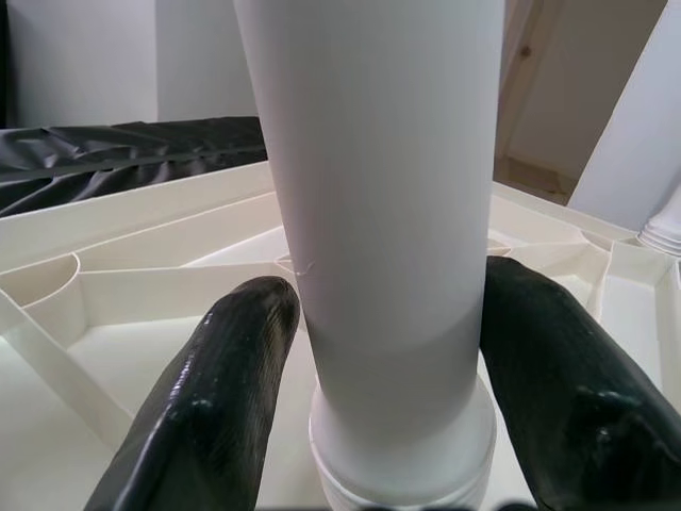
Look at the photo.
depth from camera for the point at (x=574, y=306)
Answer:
75 millimeters
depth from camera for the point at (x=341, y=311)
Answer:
75 millimeters
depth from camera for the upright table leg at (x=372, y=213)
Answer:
66 millimeters
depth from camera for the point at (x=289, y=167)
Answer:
68 millimeters
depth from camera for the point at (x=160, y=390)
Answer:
62 millimeters
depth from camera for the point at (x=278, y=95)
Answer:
64 millimeters
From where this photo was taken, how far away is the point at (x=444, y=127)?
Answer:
62 millimeters
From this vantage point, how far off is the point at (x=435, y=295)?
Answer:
71 millimeters
